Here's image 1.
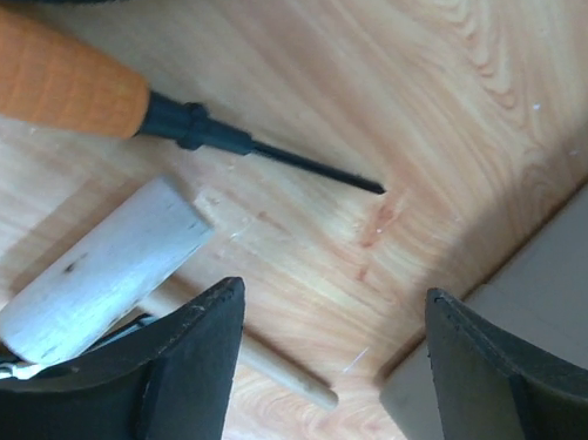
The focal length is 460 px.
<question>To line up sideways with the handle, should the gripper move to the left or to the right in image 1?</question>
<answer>left</answer>
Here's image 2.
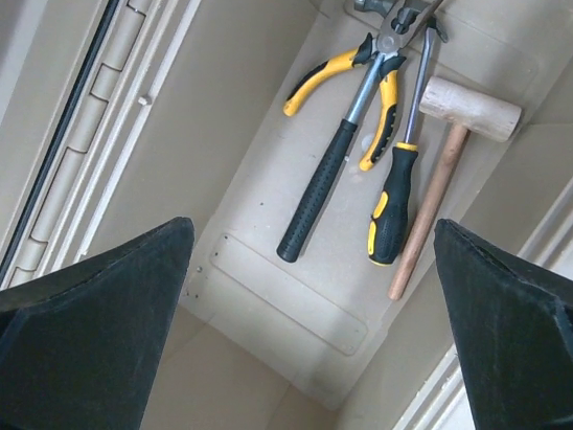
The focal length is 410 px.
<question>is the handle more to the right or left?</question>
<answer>right</answer>
